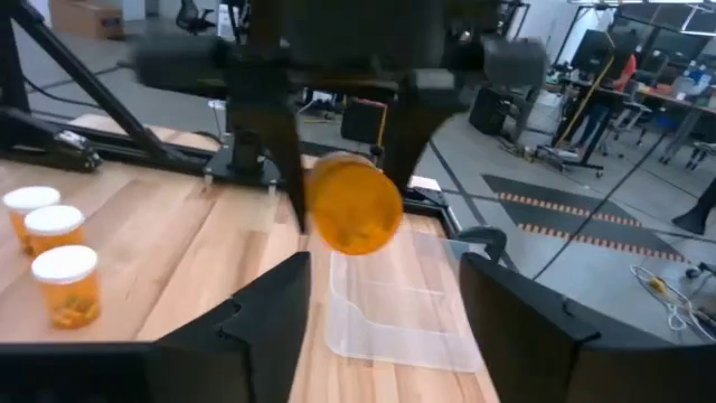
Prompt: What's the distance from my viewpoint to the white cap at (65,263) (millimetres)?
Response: 315 mm

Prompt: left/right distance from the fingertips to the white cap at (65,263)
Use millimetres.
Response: Left by 266 mm

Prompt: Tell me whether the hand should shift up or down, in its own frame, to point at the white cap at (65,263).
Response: Down

